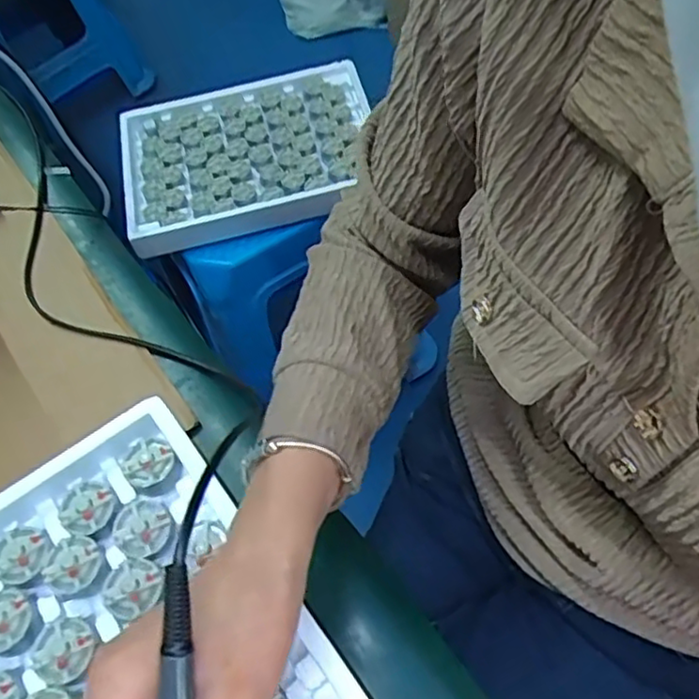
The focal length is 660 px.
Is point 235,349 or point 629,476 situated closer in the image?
point 629,476

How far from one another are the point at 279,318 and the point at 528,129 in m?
0.729

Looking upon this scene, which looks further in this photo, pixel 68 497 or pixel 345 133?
pixel 345 133

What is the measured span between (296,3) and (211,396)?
5.928ft

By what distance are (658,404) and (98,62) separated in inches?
71.52

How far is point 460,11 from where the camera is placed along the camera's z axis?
9.51 inches

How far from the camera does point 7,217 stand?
19.94 inches

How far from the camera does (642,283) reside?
24.1cm

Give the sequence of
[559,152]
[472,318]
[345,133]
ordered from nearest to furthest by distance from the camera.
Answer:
[559,152], [472,318], [345,133]

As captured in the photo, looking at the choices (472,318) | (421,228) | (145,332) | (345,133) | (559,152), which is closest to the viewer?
(559,152)

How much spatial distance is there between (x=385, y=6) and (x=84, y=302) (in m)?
1.685

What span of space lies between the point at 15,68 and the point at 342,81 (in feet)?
1.469

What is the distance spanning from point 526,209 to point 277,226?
24.98 inches

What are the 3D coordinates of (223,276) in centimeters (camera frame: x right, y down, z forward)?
(-16.9, -9.7, 88.2)

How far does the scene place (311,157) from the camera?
893 millimetres

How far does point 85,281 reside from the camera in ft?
1.696

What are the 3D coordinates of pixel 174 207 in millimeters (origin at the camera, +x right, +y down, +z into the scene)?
(-227, -185, 858)

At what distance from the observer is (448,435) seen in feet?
1.824

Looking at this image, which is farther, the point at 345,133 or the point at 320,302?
the point at 345,133

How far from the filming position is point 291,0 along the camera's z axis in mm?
1934

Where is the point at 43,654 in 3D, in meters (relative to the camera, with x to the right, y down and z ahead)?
(-0.156, 0.156, 0.338)

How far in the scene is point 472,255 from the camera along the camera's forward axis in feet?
1.025

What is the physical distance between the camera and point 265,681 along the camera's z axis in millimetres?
255
